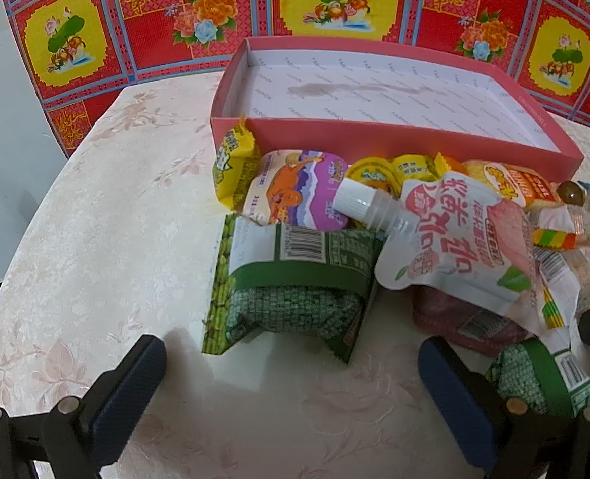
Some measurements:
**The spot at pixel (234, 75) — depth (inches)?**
In this image, the depth of the spot at pixel (234, 75) is roughly 9in.

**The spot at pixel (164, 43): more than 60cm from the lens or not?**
no

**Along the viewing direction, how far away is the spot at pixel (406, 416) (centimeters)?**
The spot at pixel (406, 416) appears at a camera distance of 10cm.

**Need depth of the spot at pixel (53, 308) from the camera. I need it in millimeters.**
The z-distance from the camera to the spot at pixel (53, 308) is 117mm.

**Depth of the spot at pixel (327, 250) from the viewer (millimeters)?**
From the viewpoint of this photo, the spot at pixel (327, 250) is 105mm away.

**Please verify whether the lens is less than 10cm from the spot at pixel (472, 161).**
no

